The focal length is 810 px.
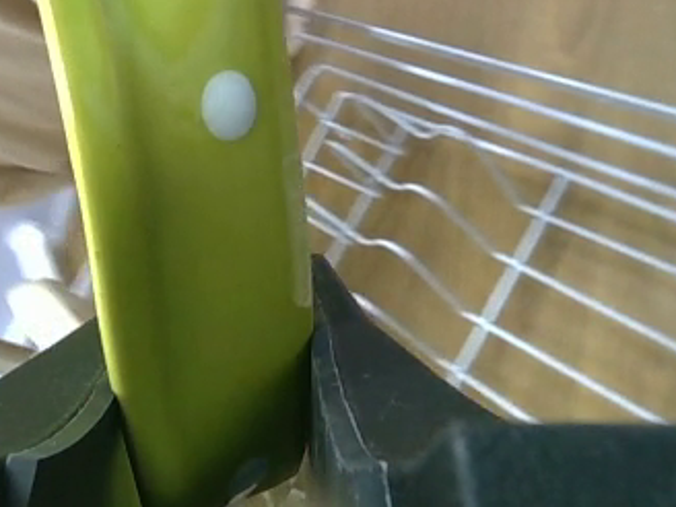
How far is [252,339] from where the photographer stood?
0.093 metres

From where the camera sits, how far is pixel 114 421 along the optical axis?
0.086 metres

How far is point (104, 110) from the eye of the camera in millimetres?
74

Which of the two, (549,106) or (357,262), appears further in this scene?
(357,262)

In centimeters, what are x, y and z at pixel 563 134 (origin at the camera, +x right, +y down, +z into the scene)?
(12.0, -6.4, 43.8)

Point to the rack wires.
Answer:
(596, 203)

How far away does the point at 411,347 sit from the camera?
0.457 m

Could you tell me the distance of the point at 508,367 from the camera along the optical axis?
16.43 inches

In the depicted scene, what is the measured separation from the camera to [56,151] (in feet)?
1.969

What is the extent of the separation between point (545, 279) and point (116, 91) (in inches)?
14.30

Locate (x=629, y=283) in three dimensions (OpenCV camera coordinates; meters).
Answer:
(0.136, 0.013, 0.393)

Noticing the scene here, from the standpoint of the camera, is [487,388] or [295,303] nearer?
[295,303]

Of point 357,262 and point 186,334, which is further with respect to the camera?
point 357,262

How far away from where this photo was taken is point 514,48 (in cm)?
47.4

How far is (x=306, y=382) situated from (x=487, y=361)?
334 millimetres

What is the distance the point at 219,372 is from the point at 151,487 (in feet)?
0.052

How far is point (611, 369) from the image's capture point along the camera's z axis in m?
0.387

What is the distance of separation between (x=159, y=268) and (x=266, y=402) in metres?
0.025
